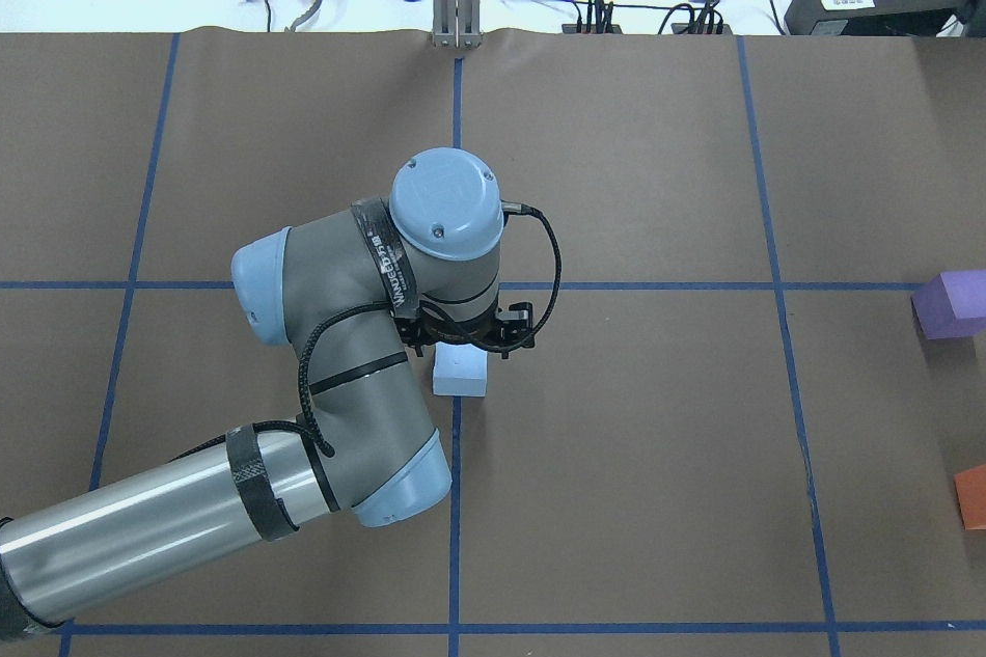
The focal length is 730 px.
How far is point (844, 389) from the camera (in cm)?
85.6
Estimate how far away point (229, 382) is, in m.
0.852
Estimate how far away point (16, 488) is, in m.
0.802
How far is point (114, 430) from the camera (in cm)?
82.6
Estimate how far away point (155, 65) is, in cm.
101.7
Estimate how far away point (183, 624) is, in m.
0.758
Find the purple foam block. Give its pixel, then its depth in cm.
(962, 303), 82.9 cm
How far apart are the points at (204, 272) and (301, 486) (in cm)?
50.6
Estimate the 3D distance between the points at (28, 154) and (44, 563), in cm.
72.2
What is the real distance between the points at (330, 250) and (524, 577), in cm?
44.5
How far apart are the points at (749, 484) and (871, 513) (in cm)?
13.2
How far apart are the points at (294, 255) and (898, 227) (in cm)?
80.7
